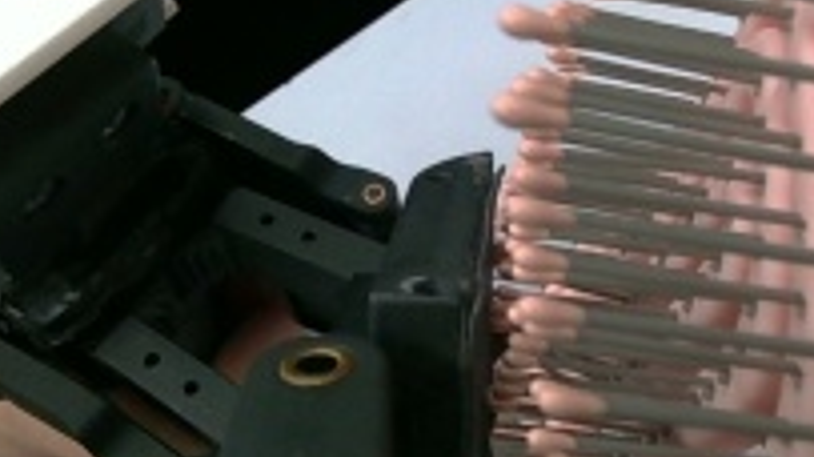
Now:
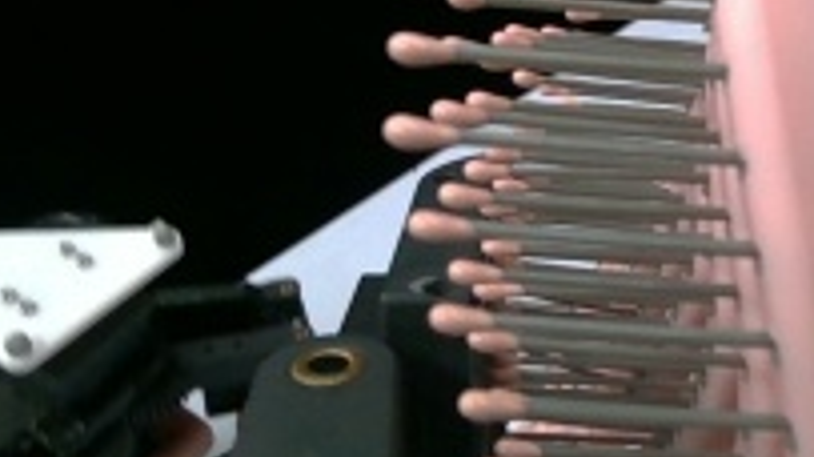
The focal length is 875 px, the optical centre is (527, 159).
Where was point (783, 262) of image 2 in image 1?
moved
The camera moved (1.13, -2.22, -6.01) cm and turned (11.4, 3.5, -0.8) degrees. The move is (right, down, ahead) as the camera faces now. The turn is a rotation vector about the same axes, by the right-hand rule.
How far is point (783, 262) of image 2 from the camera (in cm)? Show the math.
Match in image 1: it moved, so can't triangulate
Depth ≈ 6.4 cm
